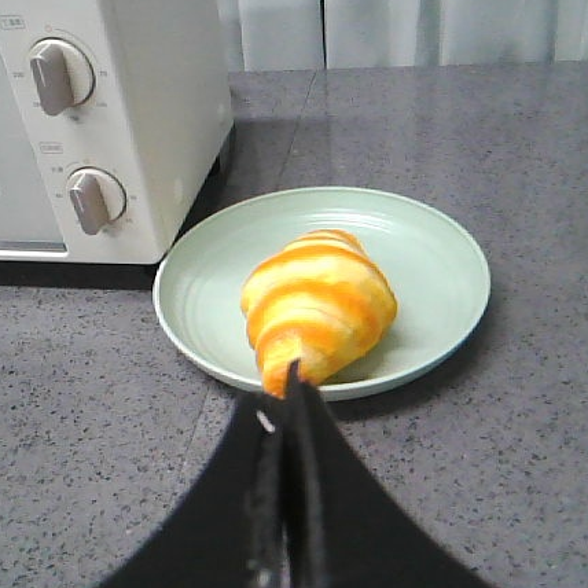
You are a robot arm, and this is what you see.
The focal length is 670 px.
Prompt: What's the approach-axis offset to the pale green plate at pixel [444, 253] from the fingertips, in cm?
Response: Roughly 30.2 cm ahead of the tips.

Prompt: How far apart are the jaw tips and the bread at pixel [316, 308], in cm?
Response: The gap is 21.2 cm.

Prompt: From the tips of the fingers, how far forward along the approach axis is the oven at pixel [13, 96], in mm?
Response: About 279 mm, forward only.

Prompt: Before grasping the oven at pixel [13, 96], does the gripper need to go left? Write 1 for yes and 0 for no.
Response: 1

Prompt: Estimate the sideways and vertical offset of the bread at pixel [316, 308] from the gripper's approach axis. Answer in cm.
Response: It's 1.9 cm to the right and 6.7 cm down in the gripper's frame.

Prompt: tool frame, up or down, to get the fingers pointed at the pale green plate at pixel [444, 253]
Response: It's down in the gripper's frame.

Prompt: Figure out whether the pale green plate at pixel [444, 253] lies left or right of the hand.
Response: Right, judging by the image.

